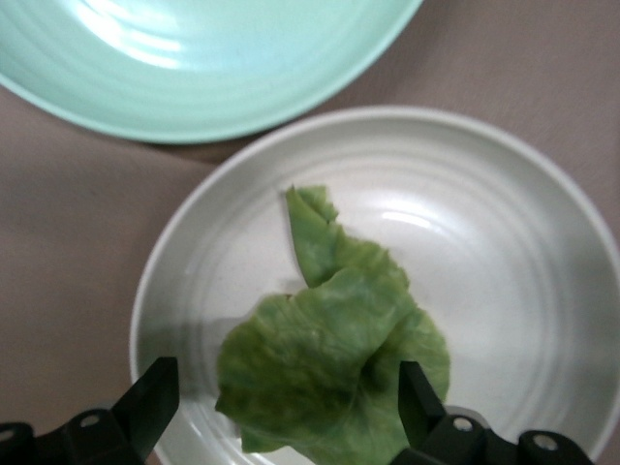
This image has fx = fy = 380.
Which way does the beige plate located at (504, 243) travel if it's shoved outward, away from the photo's middle, right or left?
Right.
Suppose the image is mirrored so that its left and right trade places. Is the beige plate located at (504, 243) then on the left or right side?
Left.
